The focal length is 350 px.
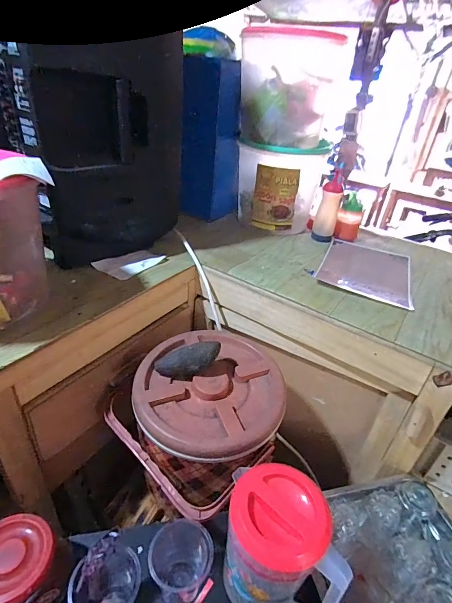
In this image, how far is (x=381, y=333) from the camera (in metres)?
0.652

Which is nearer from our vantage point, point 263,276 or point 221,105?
point 263,276

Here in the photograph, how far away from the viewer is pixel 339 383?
76.9 cm

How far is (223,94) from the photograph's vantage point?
879 millimetres

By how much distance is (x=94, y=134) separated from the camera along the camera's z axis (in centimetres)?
65.4

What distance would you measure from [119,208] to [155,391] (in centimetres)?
38.7

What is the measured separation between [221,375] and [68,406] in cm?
28.4

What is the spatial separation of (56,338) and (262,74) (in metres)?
0.759

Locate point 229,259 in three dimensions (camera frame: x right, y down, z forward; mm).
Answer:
(9, -99, 847)

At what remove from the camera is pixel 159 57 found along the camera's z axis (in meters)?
0.637

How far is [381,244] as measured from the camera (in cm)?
100.0

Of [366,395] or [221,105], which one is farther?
[221,105]

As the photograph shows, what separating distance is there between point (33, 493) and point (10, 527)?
189 mm

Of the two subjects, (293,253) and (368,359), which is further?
(293,253)

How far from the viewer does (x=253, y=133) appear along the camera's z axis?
2.945 feet

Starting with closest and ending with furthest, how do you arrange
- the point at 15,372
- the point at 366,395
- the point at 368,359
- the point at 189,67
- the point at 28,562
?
the point at 28,562 < the point at 15,372 < the point at 368,359 < the point at 366,395 < the point at 189,67

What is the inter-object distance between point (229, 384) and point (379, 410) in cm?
33.2

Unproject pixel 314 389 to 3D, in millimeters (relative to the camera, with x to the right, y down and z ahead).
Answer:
(205, 204, 811)

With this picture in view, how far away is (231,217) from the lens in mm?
1061

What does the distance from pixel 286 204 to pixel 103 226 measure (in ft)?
1.552

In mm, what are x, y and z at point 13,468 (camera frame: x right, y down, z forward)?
(-358, 281, 593)

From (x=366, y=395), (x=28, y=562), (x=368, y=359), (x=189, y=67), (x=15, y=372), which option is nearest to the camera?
(x=28, y=562)

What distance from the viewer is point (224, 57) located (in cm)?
86.1
